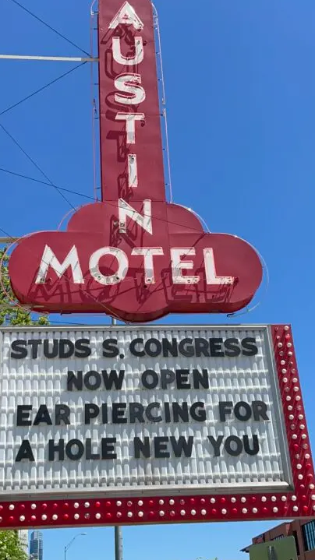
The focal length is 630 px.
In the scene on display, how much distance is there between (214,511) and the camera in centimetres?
694

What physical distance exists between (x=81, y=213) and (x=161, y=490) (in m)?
4.35

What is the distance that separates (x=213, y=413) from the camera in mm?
7659

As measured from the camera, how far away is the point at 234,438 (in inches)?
295

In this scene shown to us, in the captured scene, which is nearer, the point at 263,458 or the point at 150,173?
the point at 263,458

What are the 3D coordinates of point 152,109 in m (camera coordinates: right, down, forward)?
(-0.09, -2.88, 10.72)

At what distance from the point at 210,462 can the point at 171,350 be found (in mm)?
1505

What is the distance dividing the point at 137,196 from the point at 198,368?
3.24 metres

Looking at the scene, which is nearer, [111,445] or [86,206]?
[111,445]

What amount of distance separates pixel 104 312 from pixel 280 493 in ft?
11.4

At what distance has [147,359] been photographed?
7888mm

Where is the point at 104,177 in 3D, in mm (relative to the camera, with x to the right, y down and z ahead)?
(-833, -1611, 9986)

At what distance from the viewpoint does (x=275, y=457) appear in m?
7.42

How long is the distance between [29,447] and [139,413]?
1.35 metres

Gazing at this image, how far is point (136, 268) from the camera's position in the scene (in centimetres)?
922

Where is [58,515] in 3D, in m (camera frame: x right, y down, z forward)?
(-1.08, 2.56, 6.71)

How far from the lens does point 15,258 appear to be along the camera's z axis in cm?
872

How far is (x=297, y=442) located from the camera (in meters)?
7.59

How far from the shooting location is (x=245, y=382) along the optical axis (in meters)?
7.93

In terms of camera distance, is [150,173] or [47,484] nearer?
[47,484]

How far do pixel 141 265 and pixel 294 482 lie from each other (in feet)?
12.2
